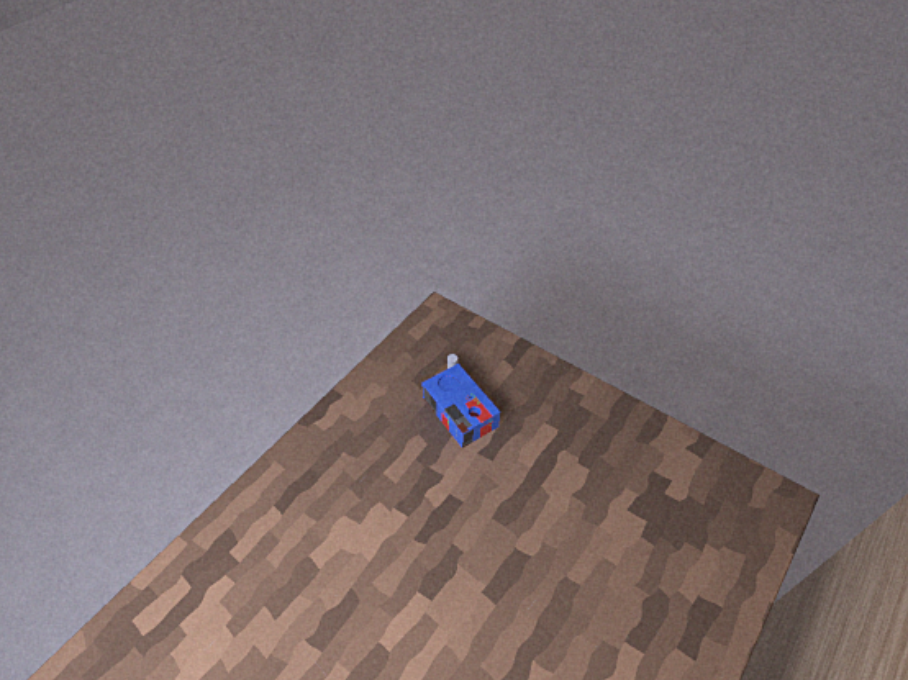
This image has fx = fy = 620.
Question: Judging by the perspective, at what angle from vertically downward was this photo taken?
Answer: Around 40 deg.

